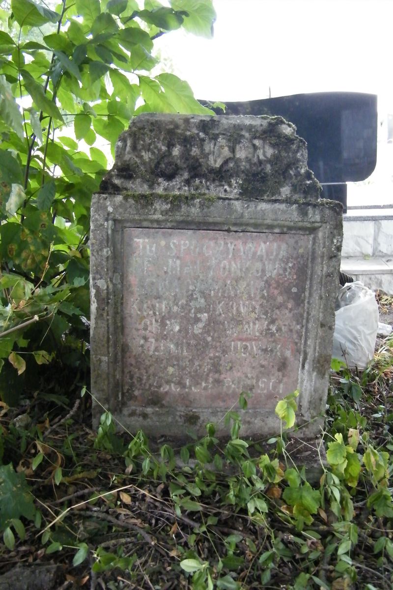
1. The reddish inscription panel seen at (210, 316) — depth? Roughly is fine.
64 in
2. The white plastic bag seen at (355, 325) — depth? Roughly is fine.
94 in
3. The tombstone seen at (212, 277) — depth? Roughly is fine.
63 in
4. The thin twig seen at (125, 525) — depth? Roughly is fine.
54 in
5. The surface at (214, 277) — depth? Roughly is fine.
63 in
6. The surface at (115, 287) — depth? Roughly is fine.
62 in
